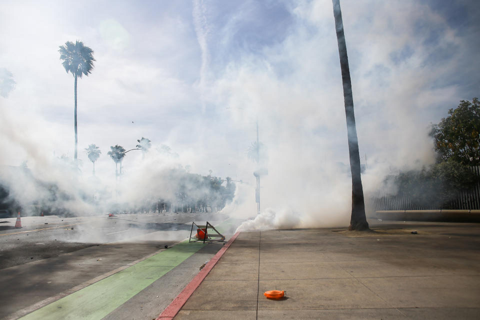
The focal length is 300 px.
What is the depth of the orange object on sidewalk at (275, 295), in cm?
434.8
